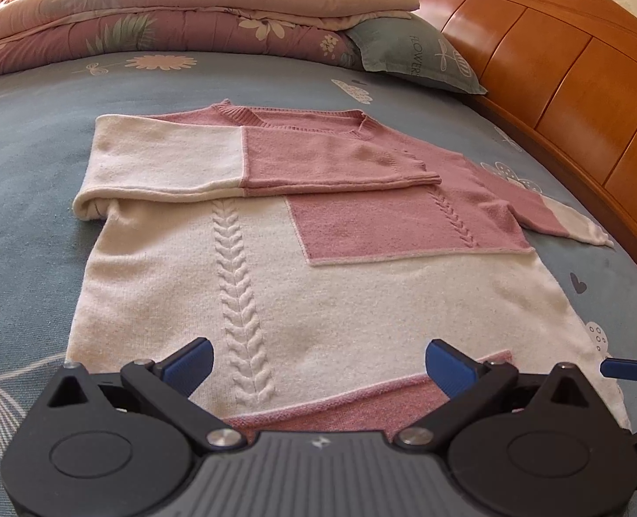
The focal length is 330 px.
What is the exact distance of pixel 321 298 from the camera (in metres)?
0.208

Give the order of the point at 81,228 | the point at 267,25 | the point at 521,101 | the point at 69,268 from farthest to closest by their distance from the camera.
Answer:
the point at 521,101
the point at 267,25
the point at 81,228
the point at 69,268

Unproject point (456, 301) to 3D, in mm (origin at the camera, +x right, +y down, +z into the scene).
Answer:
(108, 33, 239)

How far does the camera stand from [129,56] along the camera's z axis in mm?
509

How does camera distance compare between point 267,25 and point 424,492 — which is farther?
point 267,25

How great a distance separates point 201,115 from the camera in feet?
1.131

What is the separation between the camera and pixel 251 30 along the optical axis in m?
0.645

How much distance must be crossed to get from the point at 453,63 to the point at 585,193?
521 mm

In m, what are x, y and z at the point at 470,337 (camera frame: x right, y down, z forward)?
(0.111, 0.058, 0.217)

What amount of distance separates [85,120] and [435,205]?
0.419 m

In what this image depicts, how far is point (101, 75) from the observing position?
0.408 metres

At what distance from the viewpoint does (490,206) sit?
0.358 meters

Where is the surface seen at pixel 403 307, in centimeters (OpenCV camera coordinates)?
(5.9, 3.4, 22.1)

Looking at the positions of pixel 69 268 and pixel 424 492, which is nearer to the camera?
pixel 424 492

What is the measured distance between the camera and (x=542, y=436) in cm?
5.0

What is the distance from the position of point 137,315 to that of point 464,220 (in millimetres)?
314

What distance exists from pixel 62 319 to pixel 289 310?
14.1 cm

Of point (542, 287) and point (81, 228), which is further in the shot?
point (542, 287)

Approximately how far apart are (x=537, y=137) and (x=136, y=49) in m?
1.046

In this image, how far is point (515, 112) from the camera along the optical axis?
30.42 inches

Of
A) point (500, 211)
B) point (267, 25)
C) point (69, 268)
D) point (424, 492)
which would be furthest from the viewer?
point (267, 25)

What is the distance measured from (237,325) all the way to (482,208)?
0.323 m

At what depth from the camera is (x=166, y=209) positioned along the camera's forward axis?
0.227 metres
